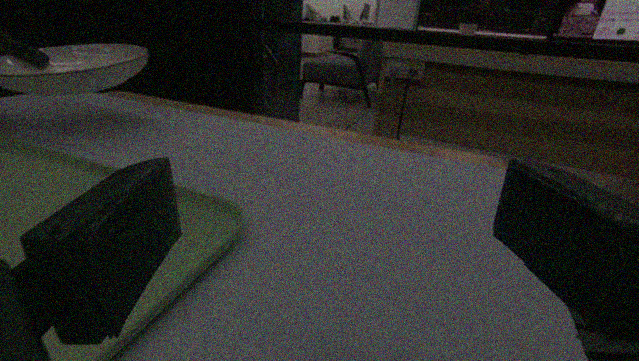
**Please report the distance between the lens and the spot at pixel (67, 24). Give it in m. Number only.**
0.92

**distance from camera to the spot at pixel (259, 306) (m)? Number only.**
0.19

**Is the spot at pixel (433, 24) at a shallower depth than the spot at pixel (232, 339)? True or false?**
False

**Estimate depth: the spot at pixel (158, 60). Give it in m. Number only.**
1.24

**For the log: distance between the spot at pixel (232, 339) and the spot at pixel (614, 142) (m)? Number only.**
1.64

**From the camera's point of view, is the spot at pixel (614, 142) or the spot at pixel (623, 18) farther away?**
spot at pixel (623, 18)

